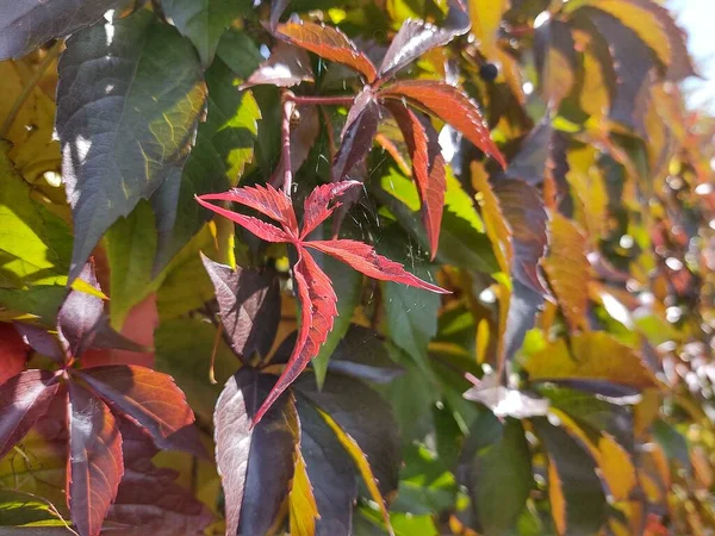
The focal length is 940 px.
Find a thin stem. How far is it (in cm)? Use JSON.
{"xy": [287, 139], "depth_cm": 30.4}
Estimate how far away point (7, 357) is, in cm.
30.3
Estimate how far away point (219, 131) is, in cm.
31.5
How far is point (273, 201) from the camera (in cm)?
25.8
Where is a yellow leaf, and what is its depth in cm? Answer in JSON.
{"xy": [590, 362], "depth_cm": 45.3}
